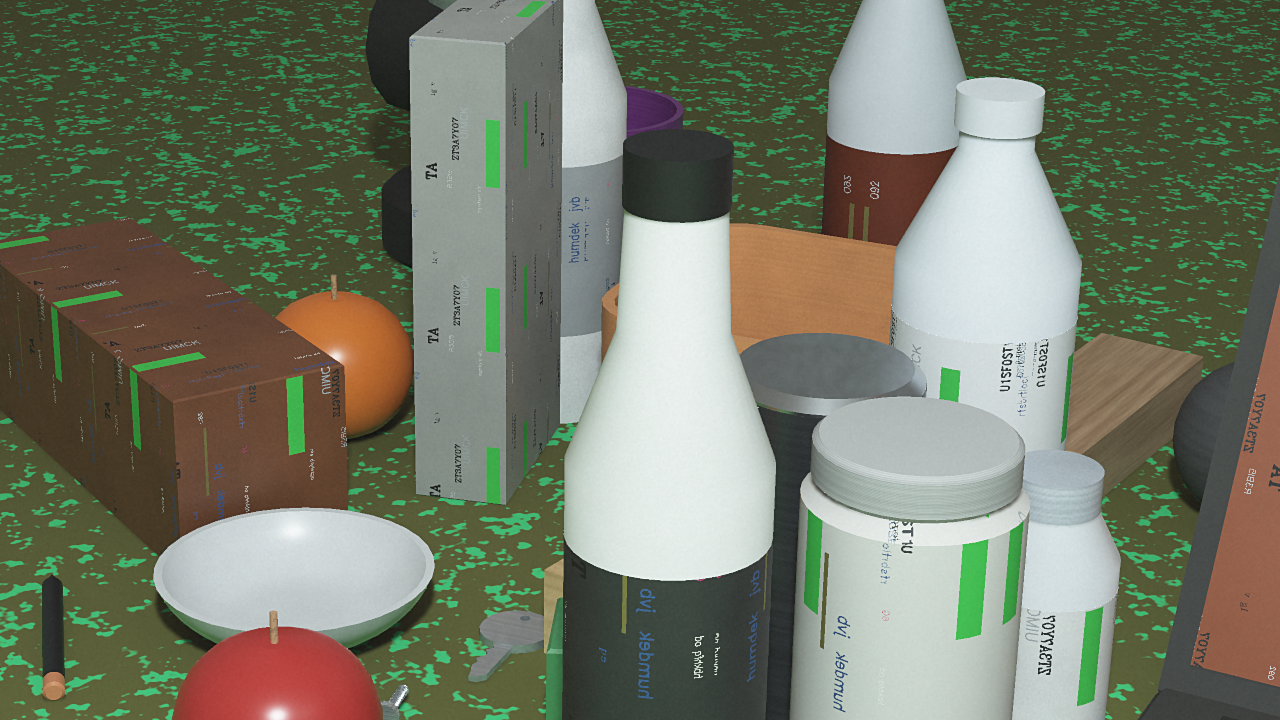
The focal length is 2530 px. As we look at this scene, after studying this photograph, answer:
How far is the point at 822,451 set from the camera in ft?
2.465

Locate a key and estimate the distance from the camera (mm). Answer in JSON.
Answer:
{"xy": [507, 640], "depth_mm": 899}

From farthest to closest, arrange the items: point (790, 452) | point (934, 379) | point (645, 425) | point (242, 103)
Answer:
1. point (242, 103)
2. point (934, 379)
3. point (790, 452)
4. point (645, 425)

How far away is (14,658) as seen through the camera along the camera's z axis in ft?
2.909

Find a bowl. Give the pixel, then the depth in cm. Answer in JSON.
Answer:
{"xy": [295, 573], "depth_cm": 93.9}

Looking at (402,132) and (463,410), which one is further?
(402,132)

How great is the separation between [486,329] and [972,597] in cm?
29.7

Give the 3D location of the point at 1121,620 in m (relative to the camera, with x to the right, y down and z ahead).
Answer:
(0.177, 0.096, 0.929)

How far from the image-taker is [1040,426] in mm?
877

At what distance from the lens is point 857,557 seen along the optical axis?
29.28 inches

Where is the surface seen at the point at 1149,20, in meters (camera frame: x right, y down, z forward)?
(0.355, -0.237, 1.765)

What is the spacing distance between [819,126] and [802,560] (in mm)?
771

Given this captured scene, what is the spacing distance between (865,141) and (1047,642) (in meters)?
0.321

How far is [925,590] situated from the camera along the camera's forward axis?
74.1 centimetres

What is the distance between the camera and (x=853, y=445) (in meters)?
0.752

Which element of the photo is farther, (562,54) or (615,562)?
(562,54)

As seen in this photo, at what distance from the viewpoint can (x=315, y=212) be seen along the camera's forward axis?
4.408 feet

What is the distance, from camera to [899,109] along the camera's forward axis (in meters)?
1.065

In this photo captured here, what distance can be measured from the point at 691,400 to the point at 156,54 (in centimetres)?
101.8
